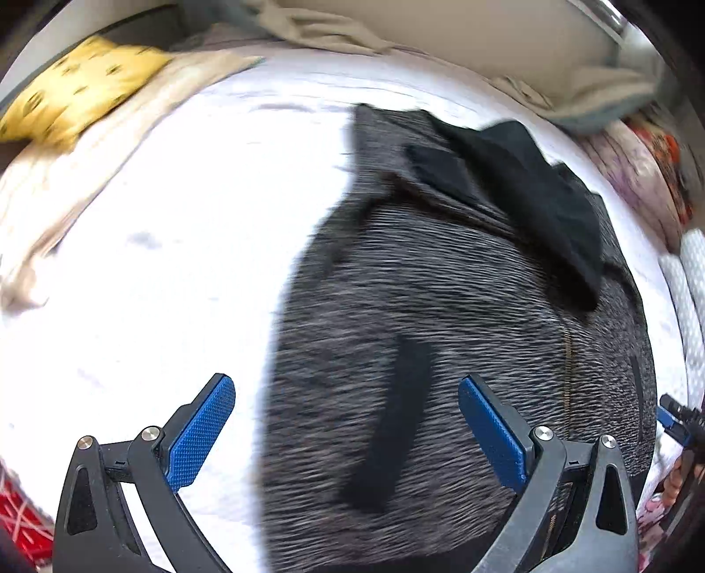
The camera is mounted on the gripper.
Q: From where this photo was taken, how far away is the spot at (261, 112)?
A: Roughly 324 mm from the viewpoint.
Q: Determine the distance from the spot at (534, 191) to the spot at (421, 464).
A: About 323 mm, straight-line.
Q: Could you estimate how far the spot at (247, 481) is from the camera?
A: I'd say 132 mm.
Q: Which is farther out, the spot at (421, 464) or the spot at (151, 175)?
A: The spot at (151, 175) is the more distant one.
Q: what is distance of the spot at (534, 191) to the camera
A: The camera is 257 mm from the spot at (534, 191).
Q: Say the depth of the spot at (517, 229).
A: Its depth is about 255 mm.
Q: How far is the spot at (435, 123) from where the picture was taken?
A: Looks like 335 mm.
